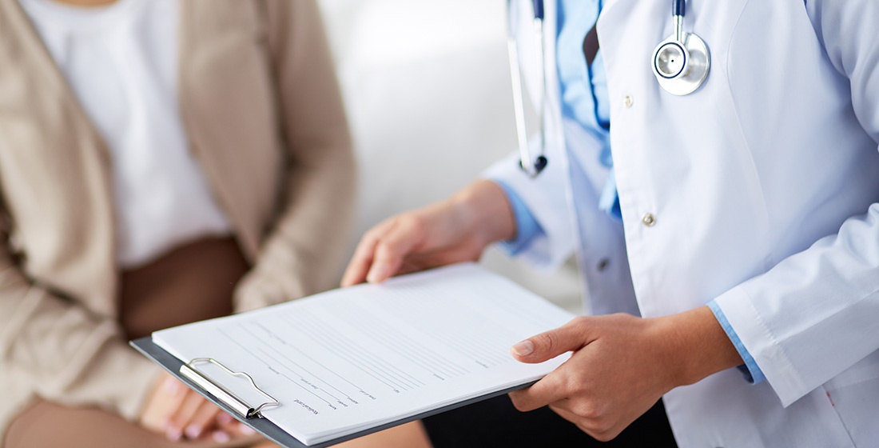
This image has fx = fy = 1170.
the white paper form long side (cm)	30.7
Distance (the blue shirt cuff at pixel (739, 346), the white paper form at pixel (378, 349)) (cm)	26.7
